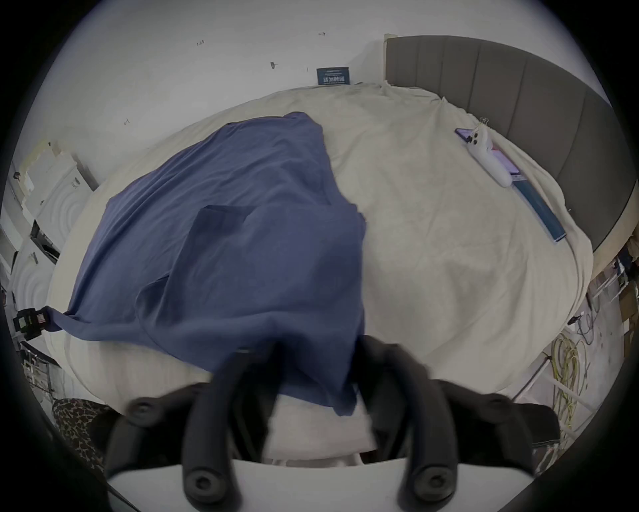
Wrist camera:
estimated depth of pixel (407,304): 0.139 metres
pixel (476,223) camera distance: 0.168 metres
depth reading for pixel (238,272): 0.206 metres
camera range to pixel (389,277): 0.152 metres
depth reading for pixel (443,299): 0.135 metres
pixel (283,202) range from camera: 0.199 metres
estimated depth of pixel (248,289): 0.193 metres
